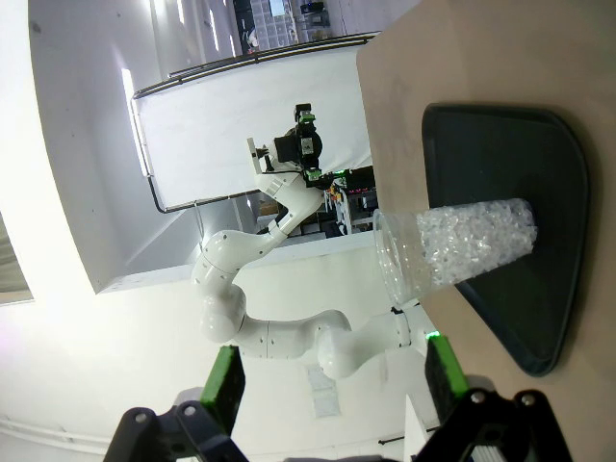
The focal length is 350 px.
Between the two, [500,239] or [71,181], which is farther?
[71,181]

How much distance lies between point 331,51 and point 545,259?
224.9 cm

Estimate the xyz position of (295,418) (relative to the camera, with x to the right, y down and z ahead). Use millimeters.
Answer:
(-97, 1368, 2410)

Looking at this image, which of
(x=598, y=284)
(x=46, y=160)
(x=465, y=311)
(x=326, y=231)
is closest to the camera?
(x=598, y=284)

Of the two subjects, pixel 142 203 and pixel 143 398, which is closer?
pixel 143 398

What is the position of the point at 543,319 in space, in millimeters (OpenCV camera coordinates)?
(235, 78, 282)

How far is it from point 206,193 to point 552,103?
237.1 cm

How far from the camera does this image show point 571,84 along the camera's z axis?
0.605 ft

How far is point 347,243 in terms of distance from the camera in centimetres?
195.3

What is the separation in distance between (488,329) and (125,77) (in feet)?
11.886

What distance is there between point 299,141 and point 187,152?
1920mm

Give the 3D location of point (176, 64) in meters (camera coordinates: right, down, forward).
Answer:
(-1.786, -2.393, 3.989)

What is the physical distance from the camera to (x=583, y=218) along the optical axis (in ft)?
0.650

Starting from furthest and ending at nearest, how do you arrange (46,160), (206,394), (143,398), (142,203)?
(142,203), (143,398), (46,160), (206,394)

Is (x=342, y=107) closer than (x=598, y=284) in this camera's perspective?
No

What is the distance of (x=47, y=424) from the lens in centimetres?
236.3

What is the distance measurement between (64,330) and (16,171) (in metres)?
1.230

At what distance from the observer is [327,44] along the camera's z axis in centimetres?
209.4

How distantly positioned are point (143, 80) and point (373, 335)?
143.67 inches

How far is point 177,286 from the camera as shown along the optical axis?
198.2cm

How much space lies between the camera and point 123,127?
2780 mm

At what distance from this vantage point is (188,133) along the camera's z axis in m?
2.259

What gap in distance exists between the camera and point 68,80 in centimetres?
199.4
